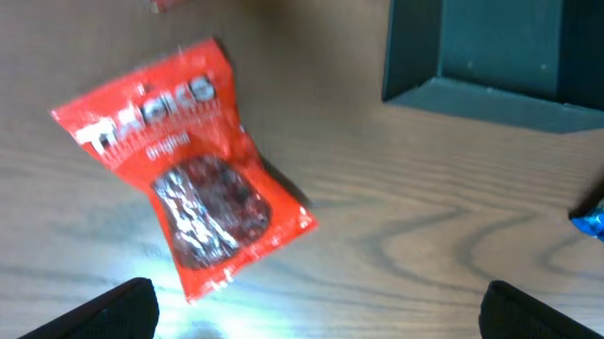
Taking depth into account, what's the distance between the surface at (326, 204) and the surface at (48, 316)?
22.1 centimetres.
Where along the depth axis is the surface at (241, 20), counting from the camera?
28.9 centimetres.
Compute the depth difference, the surface at (561, 199) minus the surface at (48, 316).
10.2 centimetres.
If I'm looking through this camera, how far away is the surface at (415, 61)?
26.6 centimetres.
Camera distance of the surface at (275, 178)?
29.1 centimetres.
Quick one: depth of the surface at (204, 167)?
24.8 centimetres.
what is distance of the surface at (326, 204) to the camera
30.1 centimetres.
